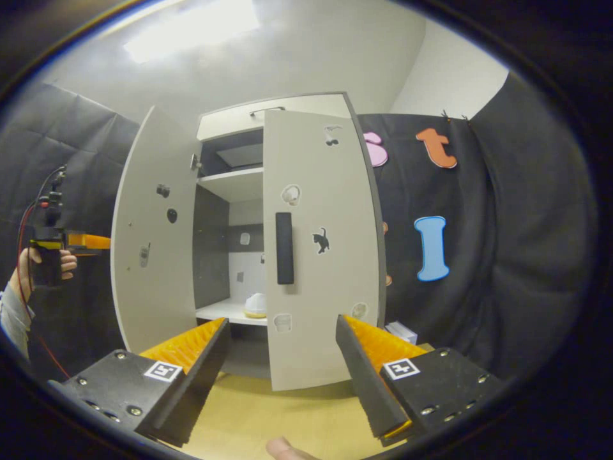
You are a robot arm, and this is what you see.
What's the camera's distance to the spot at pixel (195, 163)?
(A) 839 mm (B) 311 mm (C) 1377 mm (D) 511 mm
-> (D) 511 mm
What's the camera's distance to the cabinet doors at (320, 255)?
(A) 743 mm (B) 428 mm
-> (B) 428 mm
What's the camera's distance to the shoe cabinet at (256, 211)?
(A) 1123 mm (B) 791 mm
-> (B) 791 mm
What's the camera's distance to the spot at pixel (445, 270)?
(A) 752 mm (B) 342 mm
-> (A) 752 mm
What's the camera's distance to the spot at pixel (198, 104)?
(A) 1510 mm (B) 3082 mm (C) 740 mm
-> (A) 1510 mm
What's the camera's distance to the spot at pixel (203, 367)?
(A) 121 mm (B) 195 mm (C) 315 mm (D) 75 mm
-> (D) 75 mm
